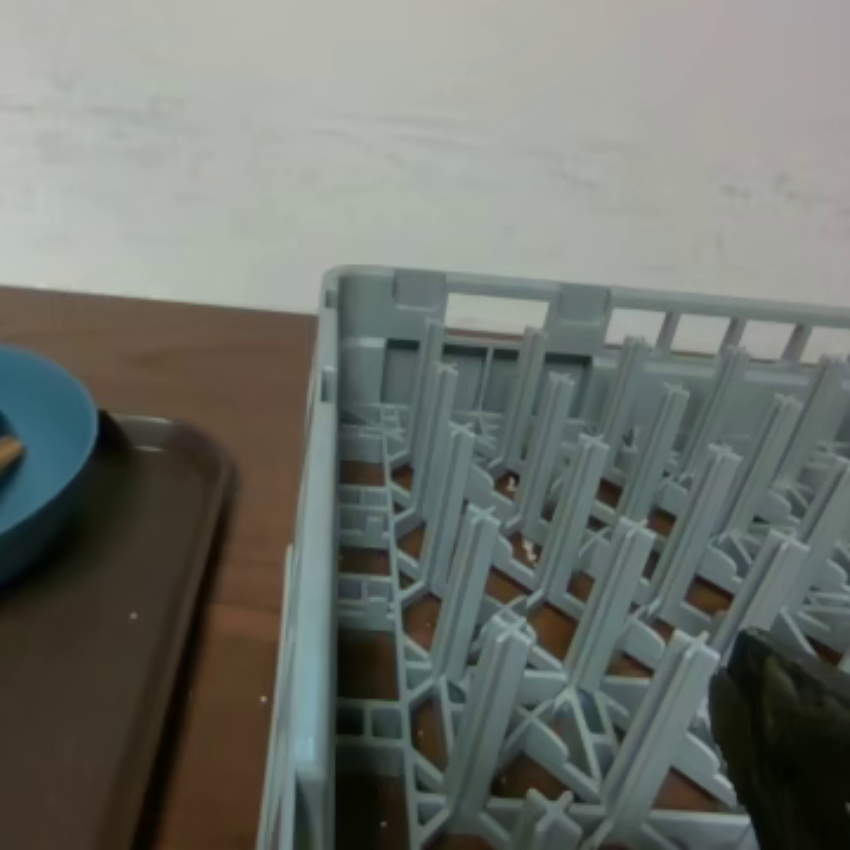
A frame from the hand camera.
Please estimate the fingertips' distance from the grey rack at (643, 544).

About 196 mm straight-line.

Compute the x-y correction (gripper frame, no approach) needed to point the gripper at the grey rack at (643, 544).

Move 106 mm to the right and 74 mm down.

